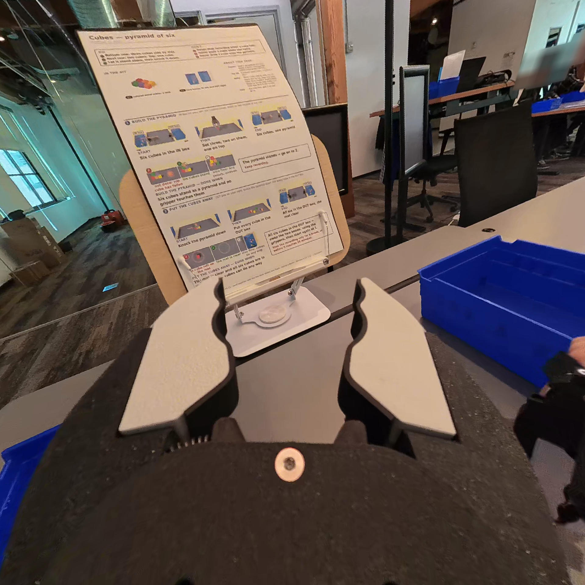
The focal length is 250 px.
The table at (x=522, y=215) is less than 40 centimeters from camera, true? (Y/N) N
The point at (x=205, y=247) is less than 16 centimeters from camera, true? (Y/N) N
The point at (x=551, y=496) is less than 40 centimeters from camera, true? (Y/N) Y
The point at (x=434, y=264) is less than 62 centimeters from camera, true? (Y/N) Y
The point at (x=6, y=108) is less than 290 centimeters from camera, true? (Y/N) N
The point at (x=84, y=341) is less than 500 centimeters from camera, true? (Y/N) Y
